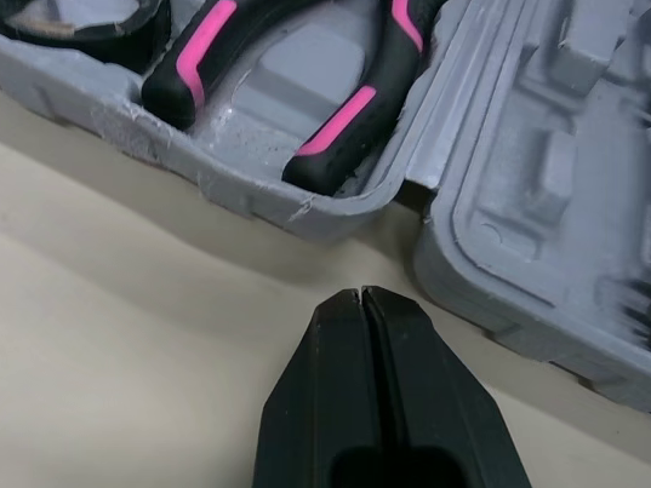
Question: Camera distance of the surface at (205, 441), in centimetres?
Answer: 9cm

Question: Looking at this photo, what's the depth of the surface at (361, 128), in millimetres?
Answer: 113mm

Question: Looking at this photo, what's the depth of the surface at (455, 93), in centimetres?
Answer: 12cm

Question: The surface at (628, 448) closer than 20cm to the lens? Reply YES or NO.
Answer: YES

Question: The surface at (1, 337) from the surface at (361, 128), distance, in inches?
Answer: 3in

